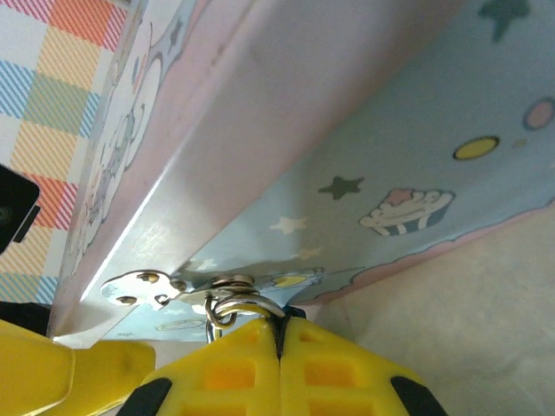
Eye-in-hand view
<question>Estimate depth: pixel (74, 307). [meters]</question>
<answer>Approximately 0.102 m.</answer>
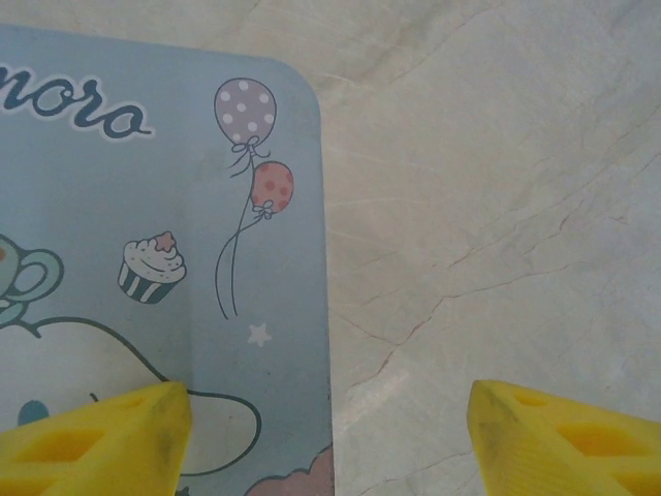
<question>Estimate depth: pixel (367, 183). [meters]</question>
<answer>Approximately 0.196 m.</answer>
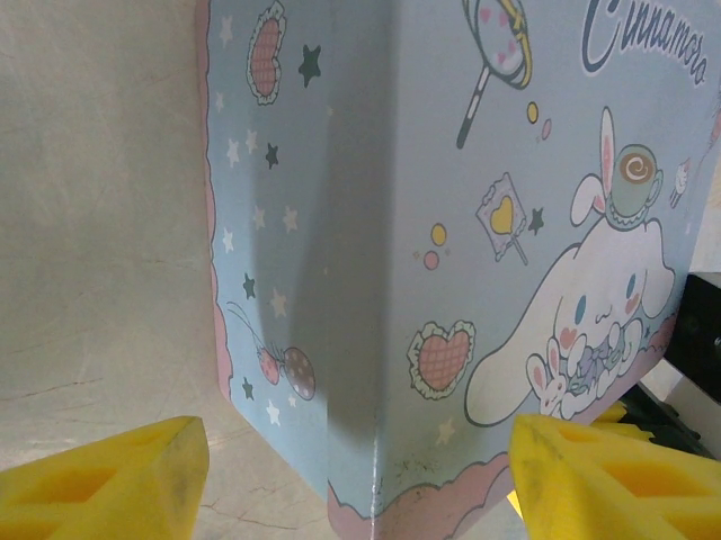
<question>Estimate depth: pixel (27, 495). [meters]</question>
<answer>Approximately 0.063 m.</answer>
